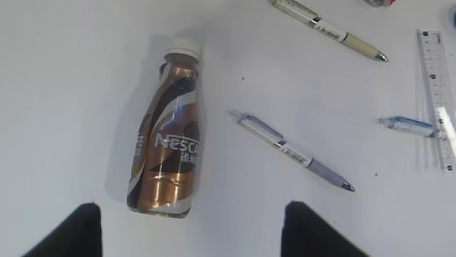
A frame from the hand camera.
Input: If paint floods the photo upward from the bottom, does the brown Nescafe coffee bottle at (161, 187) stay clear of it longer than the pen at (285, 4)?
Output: no
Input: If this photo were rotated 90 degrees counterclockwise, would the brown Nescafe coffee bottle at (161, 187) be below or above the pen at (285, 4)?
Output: below
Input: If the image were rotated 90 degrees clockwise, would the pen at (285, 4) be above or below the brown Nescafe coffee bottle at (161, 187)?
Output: below
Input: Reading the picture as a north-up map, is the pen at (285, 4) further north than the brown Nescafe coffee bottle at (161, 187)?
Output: yes
